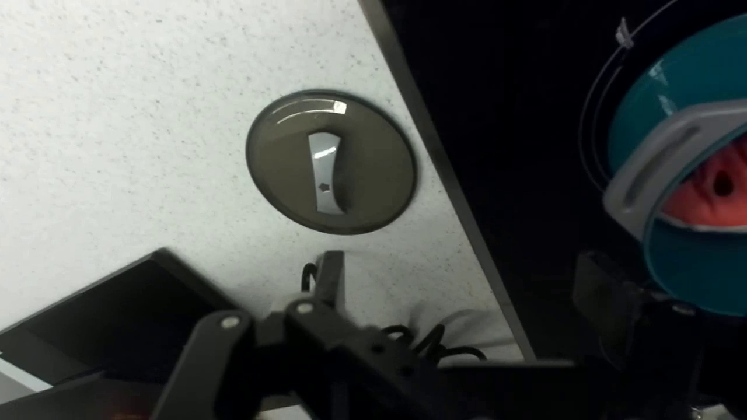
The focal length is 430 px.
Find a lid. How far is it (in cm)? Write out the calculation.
Location: (374, 175)
Edges: (253, 122), (411, 201)
Span in pixels = √((411 − 253)² + (201 − 122)²) = 177 px
Physical span ≈ 11.1 cm
Depth = focal length × physical span ÷ span in pixels = 430 × 11.1 ÷ 177 = 27.0 cm
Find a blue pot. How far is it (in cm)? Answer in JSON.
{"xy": [670, 81], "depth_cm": 18.4}
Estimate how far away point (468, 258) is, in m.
0.317
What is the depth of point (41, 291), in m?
0.441
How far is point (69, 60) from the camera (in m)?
0.258
